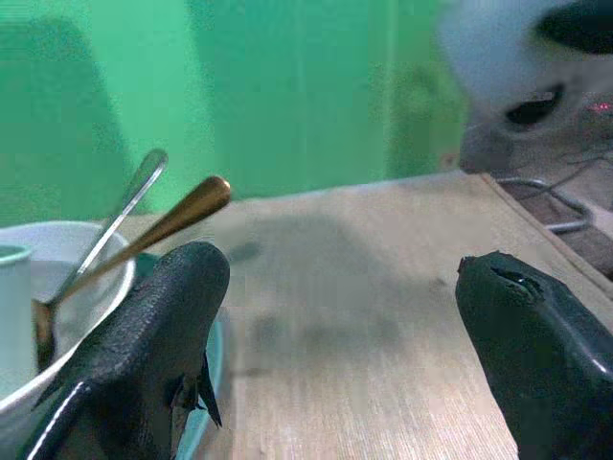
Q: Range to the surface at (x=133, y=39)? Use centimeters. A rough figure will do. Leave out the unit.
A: 29
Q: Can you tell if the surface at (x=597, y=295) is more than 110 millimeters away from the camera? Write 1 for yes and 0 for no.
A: 1
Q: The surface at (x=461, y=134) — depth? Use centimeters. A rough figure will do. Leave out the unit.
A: 38
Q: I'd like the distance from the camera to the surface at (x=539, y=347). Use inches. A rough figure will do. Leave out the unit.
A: 3
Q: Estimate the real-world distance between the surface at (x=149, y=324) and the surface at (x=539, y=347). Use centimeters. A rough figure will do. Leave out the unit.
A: 7
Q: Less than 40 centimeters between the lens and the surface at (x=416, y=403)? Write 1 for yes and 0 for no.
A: 1
